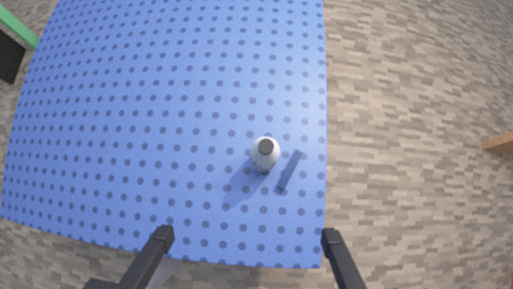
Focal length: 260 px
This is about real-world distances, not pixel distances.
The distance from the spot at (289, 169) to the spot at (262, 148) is 13.8 cm.
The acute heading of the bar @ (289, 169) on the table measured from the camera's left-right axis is 62°.
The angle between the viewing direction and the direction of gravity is 13°.
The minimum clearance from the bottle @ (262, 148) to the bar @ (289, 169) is 2.7 cm.
